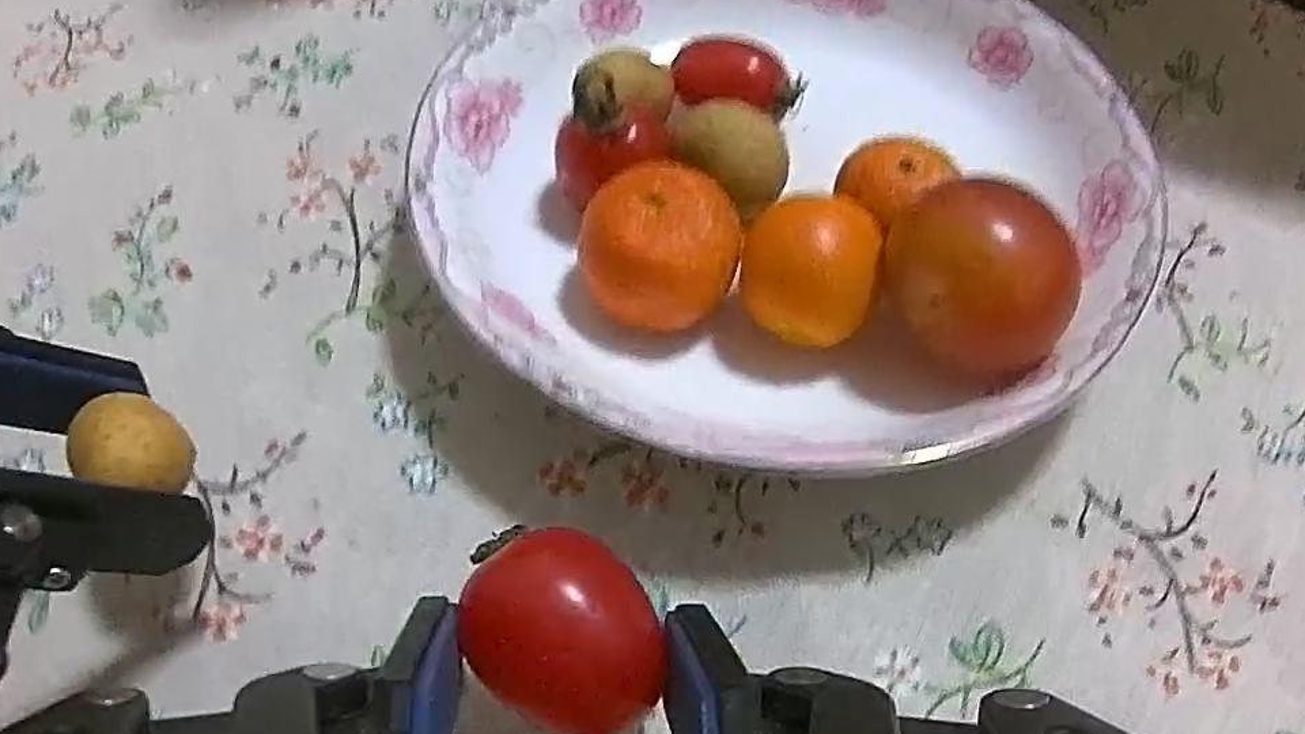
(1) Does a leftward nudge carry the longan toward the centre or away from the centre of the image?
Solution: away from the centre
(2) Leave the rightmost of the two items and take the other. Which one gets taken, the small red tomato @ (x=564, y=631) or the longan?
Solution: the longan
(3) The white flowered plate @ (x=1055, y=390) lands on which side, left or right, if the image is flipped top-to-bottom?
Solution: right
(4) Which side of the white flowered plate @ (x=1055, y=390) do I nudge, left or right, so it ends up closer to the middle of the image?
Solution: right
